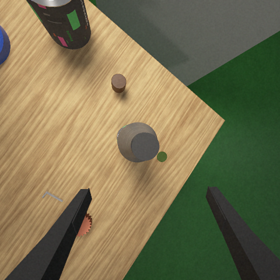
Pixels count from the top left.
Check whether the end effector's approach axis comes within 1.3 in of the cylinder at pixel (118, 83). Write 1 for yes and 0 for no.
0
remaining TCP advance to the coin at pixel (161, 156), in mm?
217
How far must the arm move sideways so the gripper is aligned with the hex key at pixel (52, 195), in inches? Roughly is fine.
7 to the left
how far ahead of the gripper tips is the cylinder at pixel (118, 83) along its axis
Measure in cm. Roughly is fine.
23
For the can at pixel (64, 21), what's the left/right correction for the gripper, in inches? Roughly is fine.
5 to the left
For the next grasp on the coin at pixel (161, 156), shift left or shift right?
right
